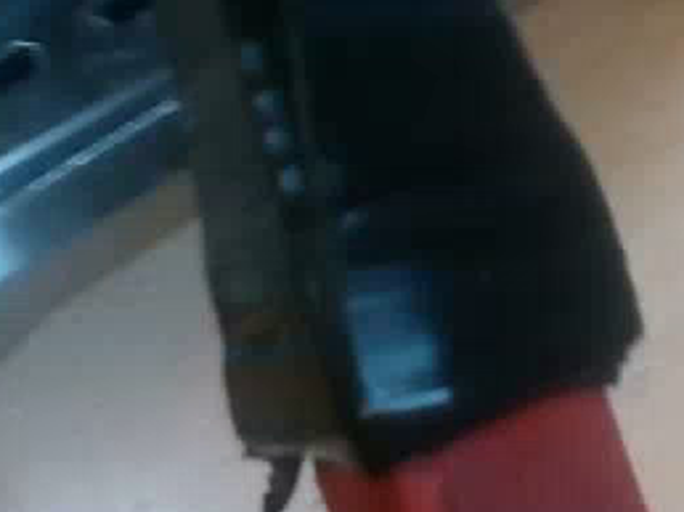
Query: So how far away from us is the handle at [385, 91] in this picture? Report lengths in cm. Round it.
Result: I'd estimate 11 cm.
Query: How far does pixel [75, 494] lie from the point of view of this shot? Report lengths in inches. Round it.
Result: 12 in.
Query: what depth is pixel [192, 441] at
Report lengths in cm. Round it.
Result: Somewhere near 31 cm.
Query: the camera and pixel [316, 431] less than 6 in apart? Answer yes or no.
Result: yes
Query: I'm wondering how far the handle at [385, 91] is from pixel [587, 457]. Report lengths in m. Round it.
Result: About 0.03 m apart.
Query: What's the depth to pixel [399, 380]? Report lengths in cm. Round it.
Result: Estimated at 11 cm.
